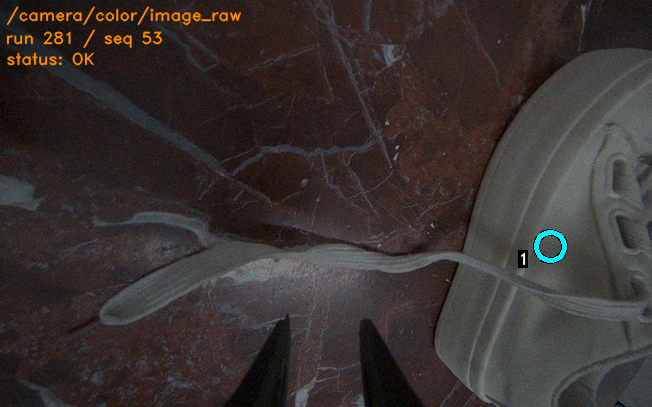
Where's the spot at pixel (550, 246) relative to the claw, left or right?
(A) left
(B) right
(B) right
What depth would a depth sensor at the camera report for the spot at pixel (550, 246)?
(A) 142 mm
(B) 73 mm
(A) 142 mm
